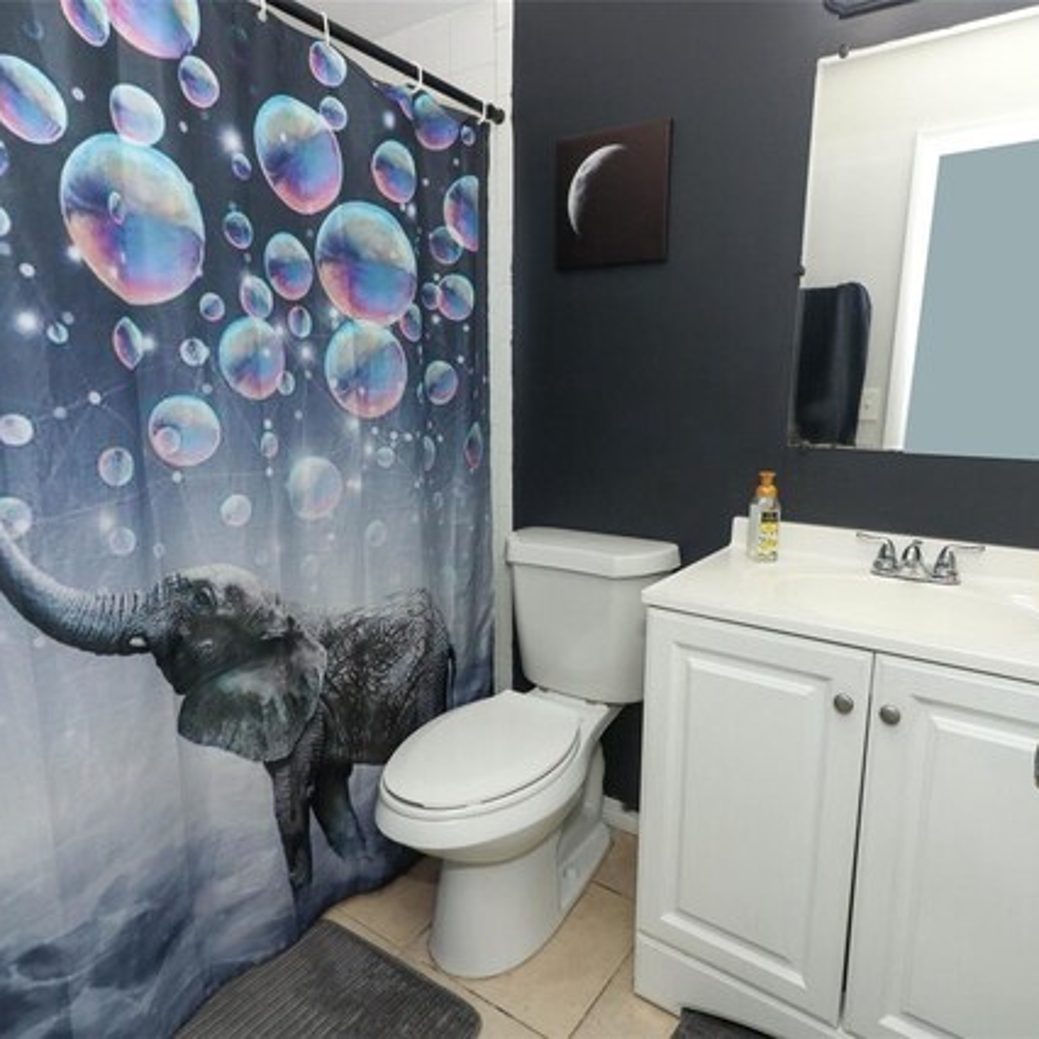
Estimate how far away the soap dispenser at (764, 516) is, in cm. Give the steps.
Edges: (765, 469), (763, 562)
Physical size ≈ 19.9 cm
Size in the image = √((765 - 763)² + (562 - 469)²) = 93 px
Focal length ≈ 690 px
Depth = focal length · physical size / size in the image = 690 · 19.9 / 93 = 147.6 cm
